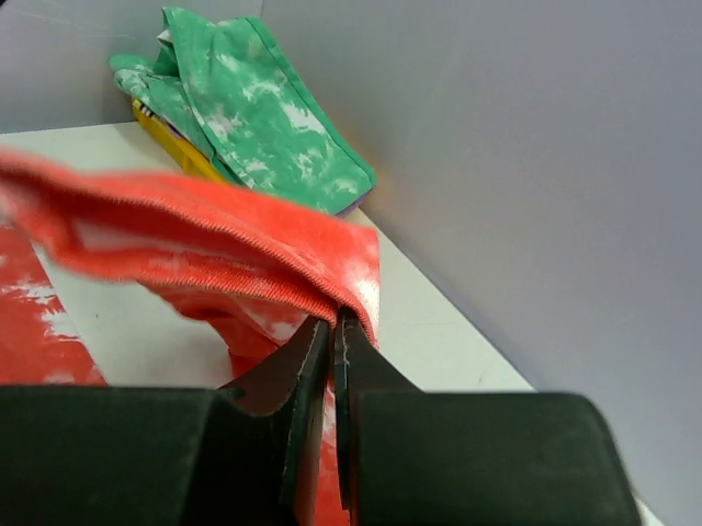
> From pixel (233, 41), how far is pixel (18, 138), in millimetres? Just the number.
332
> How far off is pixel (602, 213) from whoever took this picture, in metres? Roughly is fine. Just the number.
0.48
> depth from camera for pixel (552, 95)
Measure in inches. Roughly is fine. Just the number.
19
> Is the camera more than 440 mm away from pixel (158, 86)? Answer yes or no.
Yes
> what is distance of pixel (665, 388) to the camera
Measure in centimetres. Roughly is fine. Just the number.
48
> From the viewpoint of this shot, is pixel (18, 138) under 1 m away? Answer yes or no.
Yes
